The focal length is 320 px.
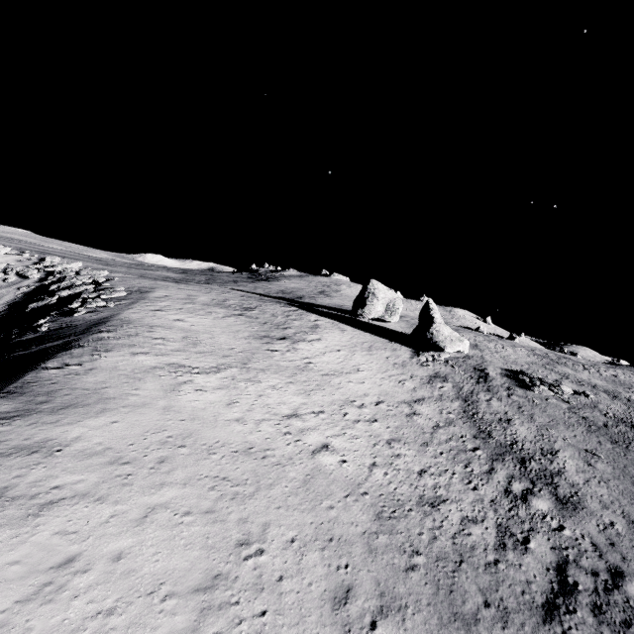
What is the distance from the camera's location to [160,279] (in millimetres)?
50219

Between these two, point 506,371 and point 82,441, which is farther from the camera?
point 506,371

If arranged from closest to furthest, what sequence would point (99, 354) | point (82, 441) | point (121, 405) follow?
point (82, 441), point (121, 405), point (99, 354)

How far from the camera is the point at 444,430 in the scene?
2291cm

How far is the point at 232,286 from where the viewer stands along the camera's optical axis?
229 ft

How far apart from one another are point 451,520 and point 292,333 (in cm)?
2294

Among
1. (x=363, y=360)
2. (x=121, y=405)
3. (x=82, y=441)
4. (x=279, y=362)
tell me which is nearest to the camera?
(x=82, y=441)

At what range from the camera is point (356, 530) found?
42.4ft

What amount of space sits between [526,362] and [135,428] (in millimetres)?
44443

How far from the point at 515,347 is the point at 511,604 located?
44.9m

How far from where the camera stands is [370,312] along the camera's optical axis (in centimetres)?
4894

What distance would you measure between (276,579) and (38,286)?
1710 inches

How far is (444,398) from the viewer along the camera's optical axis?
90.2 feet

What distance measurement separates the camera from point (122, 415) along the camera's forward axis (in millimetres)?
14773

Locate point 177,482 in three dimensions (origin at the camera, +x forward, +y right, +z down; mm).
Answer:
(12266, -5385, 6420)

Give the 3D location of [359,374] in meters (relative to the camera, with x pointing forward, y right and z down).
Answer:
(28.64, 3.80, 5.24)

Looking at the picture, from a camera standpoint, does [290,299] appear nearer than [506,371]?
No

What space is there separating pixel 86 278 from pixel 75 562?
36.3 metres

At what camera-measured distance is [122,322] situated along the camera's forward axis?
25438 millimetres

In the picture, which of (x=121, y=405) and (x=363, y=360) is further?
(x=363, y=360)

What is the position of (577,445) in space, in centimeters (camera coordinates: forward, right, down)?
(2341, 1920, 947)

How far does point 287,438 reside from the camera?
17562 millimetres

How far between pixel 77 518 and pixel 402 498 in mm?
13237
